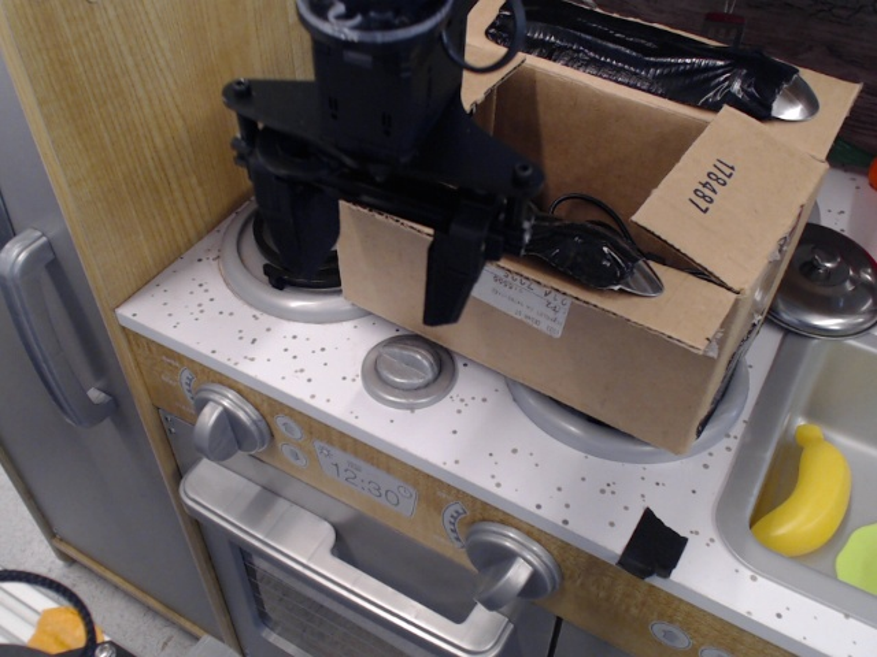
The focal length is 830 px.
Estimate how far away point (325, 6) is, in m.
0.205
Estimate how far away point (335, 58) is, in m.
0.216
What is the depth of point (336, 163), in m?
0.263
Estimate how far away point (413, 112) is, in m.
0.224
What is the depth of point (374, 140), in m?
0.232
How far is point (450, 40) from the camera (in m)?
0.233
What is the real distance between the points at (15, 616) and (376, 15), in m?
0.215
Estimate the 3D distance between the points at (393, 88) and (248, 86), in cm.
6.3
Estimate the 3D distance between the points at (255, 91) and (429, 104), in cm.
5.8
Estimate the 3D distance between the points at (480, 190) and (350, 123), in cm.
4.1
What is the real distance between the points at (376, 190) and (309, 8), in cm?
6.5
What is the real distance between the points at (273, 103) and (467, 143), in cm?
6.0
